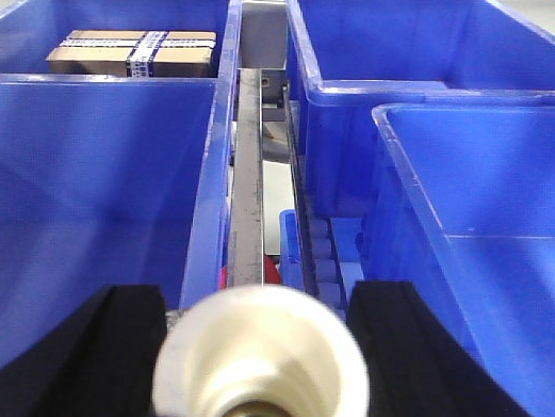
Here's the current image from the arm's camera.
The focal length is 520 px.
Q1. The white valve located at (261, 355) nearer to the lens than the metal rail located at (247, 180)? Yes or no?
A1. Yes.

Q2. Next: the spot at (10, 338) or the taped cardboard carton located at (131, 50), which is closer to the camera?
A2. The spot at (10, 338), by the look of it.

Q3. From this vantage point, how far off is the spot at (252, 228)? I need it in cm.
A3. About 54.6 centimeters from the camera.

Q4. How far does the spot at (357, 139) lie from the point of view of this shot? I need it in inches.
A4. About 21.2 inches from the camera.

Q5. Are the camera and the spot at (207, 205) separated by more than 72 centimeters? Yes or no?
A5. No.

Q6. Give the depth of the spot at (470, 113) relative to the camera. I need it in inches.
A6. Roughly 19.8 inches from the viewpoint.

